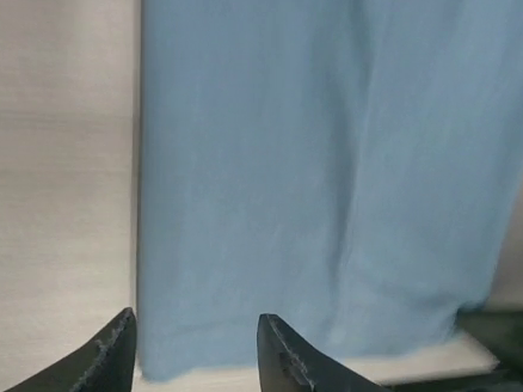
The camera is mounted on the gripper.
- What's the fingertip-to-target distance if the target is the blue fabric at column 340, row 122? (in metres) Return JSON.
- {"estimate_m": 0.143}
